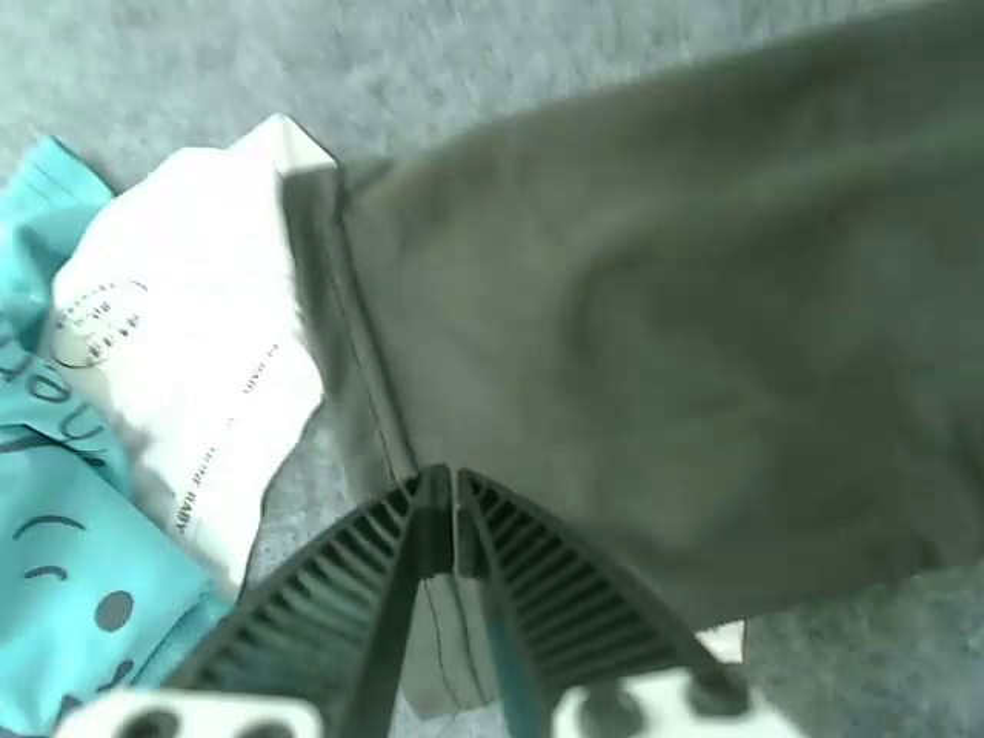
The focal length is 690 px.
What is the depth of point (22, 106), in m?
0.242
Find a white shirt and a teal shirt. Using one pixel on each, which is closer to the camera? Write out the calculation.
White shirt: pixel (194, 371), depth ≈ 21.7 cm
Teal shirt: pixel (71, 568), depth ≈ 19.1 cm
Comparison: 19.1 < 21.7
Closer to the camera: teal shirt
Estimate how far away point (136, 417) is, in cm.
21.6
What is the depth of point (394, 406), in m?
0.215
